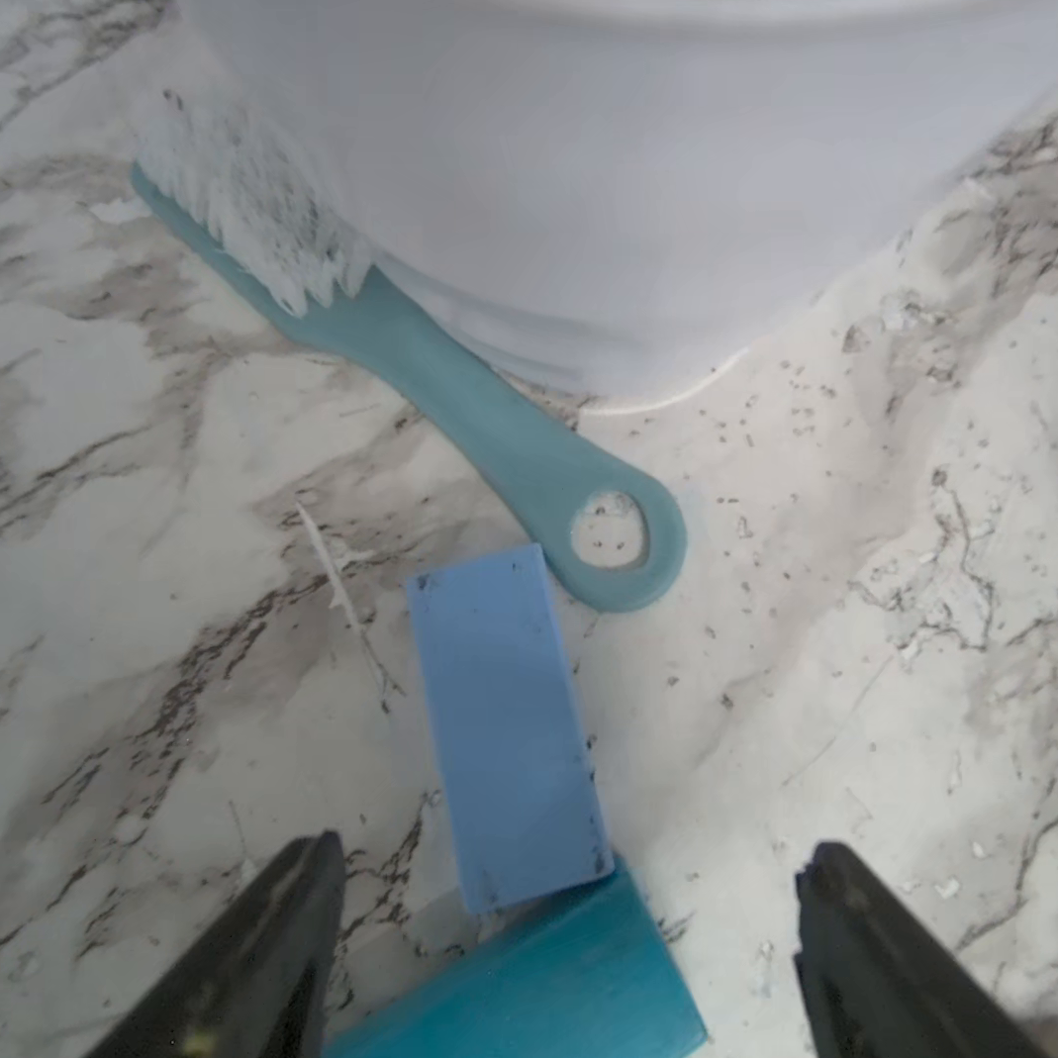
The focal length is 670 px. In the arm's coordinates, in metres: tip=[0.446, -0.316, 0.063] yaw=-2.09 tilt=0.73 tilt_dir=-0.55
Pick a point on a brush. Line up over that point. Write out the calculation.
Brush: at (453, 378)
Going straight down, the gripper lands at: (554, 821)
Offset right in the picture ≈ -0.022 m
Offset up in the picture ≈ 0.087 m
Picture right, in the arm's axes = (cos(yaw), sin(yaw)) = (cos(-2.09), sin(-2.09)) = (-0.496, -0.868)
Picture up, in the arm's axes = (-sin(yaw), cos(yaw)) = (0.868, -0.496)
Move = offset right × picture right + offset up × picture up = -0.022 × (-0.496, -0.868) + 0.087 × (0.868, -0.496) = (0.086, -0.024) m
New position = tip + move = (0.446, -0.316) + (0.086, -0.024) = (0.532, -0.340) m
Length of the move = √(0.086² + (-0.024)²) = 0.089 m
Already lined up (within 0.02 m)? 0.089 ≥ 0.02, so no
